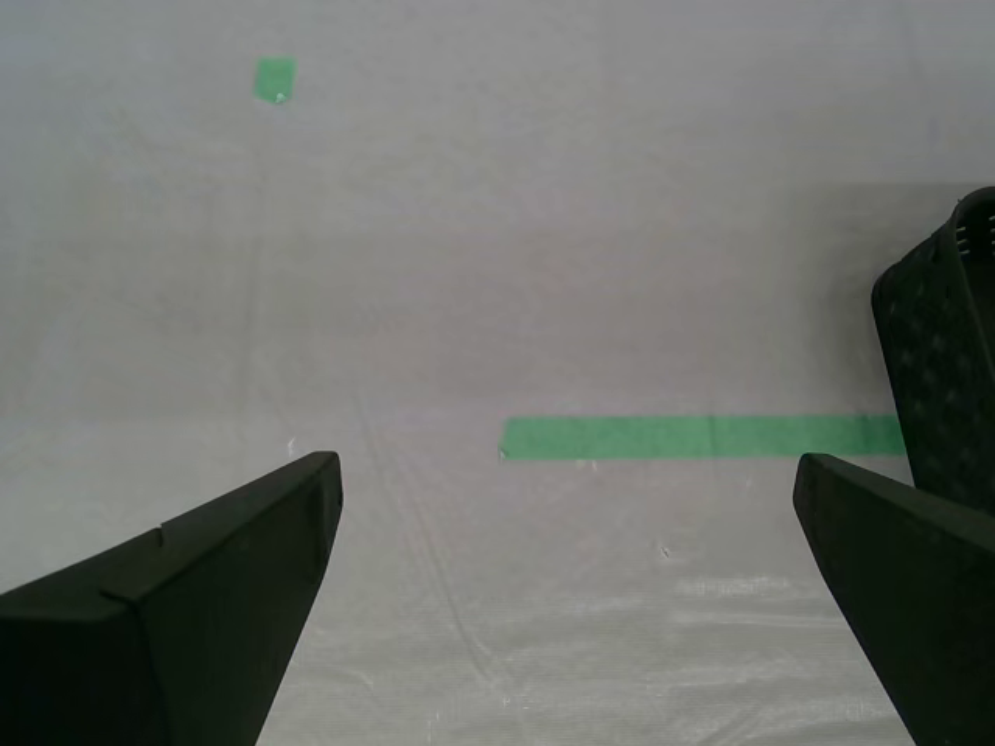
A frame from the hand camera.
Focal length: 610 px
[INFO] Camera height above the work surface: 26.0cm
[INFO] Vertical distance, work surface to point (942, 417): 2.6cm
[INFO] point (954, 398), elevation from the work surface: 3.5cm
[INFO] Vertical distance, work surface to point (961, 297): 5.3cm
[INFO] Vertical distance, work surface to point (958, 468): 2.6cm
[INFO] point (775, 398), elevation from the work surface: 0.0cm
